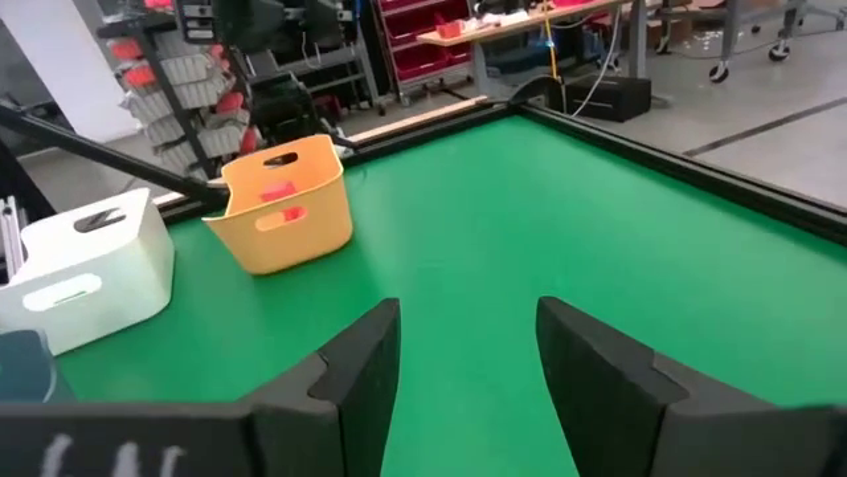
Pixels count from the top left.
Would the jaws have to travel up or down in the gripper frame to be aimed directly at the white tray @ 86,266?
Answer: Down.
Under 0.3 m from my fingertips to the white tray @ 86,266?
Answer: no
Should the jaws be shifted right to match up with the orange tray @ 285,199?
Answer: no
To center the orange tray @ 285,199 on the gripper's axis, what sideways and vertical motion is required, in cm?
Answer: Left by 13.8 cm / down by 4.7 cm.
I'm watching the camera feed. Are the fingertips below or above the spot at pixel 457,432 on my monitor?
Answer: Above.
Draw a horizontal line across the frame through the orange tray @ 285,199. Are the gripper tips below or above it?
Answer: Below.
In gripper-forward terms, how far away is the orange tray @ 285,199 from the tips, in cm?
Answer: 28.2 cm.
